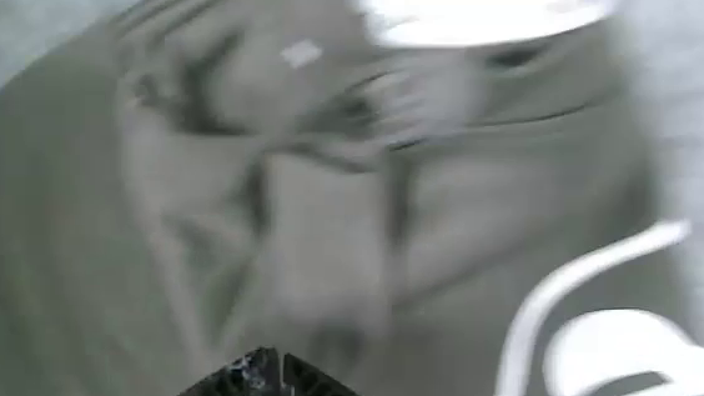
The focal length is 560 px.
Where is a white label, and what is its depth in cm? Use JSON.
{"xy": [408, 18], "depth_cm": 13.3}
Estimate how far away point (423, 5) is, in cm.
13.5
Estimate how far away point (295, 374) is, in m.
0.123
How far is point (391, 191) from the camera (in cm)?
14.4
